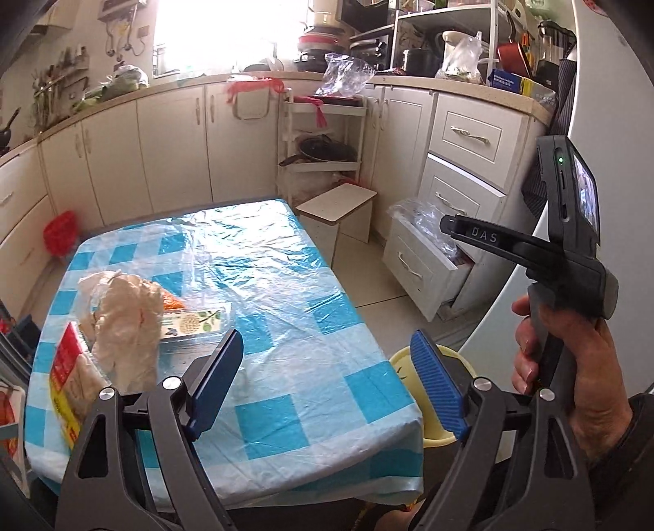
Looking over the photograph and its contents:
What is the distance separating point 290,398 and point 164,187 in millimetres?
1325

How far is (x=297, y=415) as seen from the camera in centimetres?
19.8

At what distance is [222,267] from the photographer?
1.167 feet

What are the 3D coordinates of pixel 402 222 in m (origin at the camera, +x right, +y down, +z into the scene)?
(0.254, -0.142, 0.791)

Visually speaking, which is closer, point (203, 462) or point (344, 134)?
point (203, 462)

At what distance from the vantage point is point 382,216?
1.08m

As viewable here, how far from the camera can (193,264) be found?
355 mm

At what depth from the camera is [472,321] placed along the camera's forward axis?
85.3 centimetres

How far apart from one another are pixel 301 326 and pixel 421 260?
560 millimetres

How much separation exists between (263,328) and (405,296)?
2.505 feet

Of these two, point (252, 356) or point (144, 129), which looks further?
point (144, 129)

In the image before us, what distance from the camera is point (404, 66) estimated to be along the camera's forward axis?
864 mm

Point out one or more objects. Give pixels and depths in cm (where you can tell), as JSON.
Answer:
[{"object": "crumpled whitish plastic bag", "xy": [122, 322], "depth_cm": 17.3}, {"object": "red-and-yellow packet", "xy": [68, 387]}, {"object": "flat printed packet", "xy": [191, 324], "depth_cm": 20.5}, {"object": "table", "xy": [285, 326], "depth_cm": 28.2}]

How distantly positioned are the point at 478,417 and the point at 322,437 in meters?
0.17

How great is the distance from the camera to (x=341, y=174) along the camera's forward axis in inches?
46.01

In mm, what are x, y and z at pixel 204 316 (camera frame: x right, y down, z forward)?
(-113, 48, 214)

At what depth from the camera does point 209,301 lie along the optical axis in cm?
30.2

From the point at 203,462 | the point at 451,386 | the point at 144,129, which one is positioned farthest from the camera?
the point at 144,129
